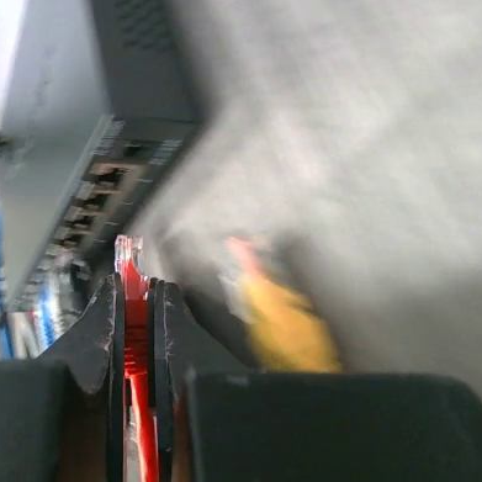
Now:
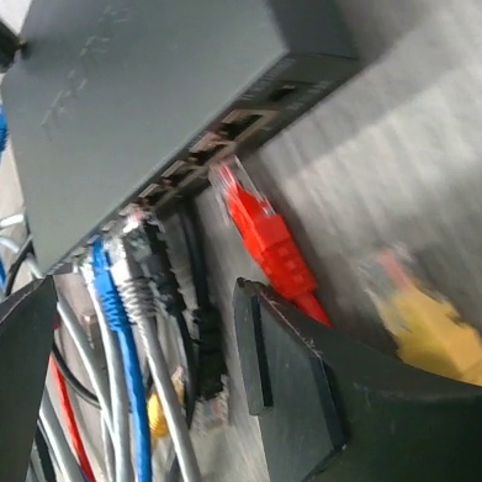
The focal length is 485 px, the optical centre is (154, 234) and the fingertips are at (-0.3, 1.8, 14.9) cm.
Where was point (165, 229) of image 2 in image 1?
[92, 271]
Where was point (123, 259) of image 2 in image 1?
[56, 295]
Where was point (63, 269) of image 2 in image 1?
[24, 306]
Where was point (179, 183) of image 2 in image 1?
[92, 227]
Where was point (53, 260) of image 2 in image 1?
[13, 297]
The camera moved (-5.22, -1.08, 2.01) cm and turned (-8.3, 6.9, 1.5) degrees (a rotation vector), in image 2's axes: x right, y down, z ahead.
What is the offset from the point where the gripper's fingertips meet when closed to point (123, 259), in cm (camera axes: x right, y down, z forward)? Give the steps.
Same point in image 1: (56, 295)
Lens distortion: small
Corrected for the turn = (56, 295) rotated by (8.3, -6.9, -1.5) degrees = (-5, 229)
Shift in x = -5 − 123 = -128 px
Pixels from centre = -5 − 154 = -159 px
Depth = (focal length × move right − pixels from centre × move ahead) / shift = (485 × (-5.22) − (-159) × 2.01) / (-128) = (-2531.7 − (-319.59)) / (-128) = -2212.11 / (-128) = 17.3 cm
Right of the camera = (x − centre x) × depth / focal length = (123 − 154) × 17.3 / 485 = -1.1 cm
Down from the camera = (y − centre y) × depth / focal length = (259 − 234) × 17.3 / 485 = 0.9 cm
From the fingertips = (right, down, depth) − fingertips = (-1.1, 0.9, 17.3) − (-0.3, 1.8, 14.9) = (-0.8, -0.9, 2.4) cm
Would closing now pinch that exact spot? no
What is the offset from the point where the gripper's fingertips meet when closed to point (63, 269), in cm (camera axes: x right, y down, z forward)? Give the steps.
Same point in image 1: (24, 306)
Lens distortion: small
Corrected for the turn = (24, 306) rotated by (8.3, -6.9, -1.5) degrees = (-38, 241)
Shift in x = -38 − 63 = -101 px
Pixels from centre = -38 − 154 = -192 px
Depth = (focal length × move right − pixels from centre × move ahead) / shift = (485 × (-5.22) − (-192) × 2.01) / (-101) = (-2531.7 − (-385.92)) / (-101) = -2145.78 / (-101) = 21.2 cm
Right of the camera = (x − centre x) × depth / focal length = (63 − 154) × 21.2 / 485 = -4.0 cm
Down from the camera = (y − centre y) × depth / focal length = (269 − 234) × 21.2 / 485 = 1.5 cm
From the fingertips = (right, down, depth) − fingertips = (-4.0, 1.5, 21.2) − (-0.3, 1.8, 14.9) = (-3.7, -0.3, 6.3) cm
Would closing now pinch that exact spot? no
